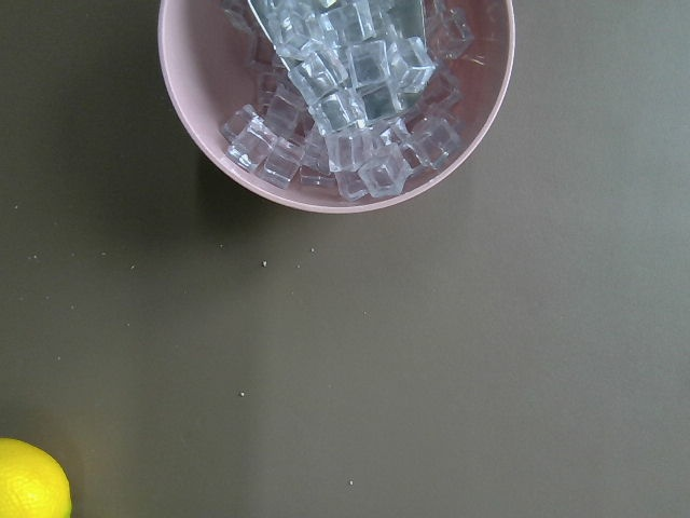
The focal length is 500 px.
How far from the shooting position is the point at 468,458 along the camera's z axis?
38.3 cm

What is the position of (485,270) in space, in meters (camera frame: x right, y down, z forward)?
(0.107, 0.010, 0.381)

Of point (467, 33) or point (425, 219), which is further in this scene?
point (425, 219)

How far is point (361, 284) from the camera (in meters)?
0.38

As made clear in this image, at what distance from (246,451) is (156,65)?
0.987ft

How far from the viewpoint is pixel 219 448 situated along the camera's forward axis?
38.0cm

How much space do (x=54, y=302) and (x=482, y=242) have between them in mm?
328

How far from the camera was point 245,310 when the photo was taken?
379 millimetres

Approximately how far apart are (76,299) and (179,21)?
0.717ft

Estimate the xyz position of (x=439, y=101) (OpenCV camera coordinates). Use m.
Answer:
(0.062, -0.103, 0.331)

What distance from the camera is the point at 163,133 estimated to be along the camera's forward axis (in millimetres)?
377

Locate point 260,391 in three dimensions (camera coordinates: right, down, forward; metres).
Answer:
(-0.066, 0.102, 0.380)

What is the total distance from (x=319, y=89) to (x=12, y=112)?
251 millimetres

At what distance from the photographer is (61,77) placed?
14.78 inches

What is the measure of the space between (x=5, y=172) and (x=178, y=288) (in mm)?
157

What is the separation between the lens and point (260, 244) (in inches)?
14.92

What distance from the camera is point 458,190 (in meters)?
0.38

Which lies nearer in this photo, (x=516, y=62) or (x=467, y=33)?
(x=467, y=33)

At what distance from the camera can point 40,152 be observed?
1.232 feet

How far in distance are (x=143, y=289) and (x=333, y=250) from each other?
5.78 inches
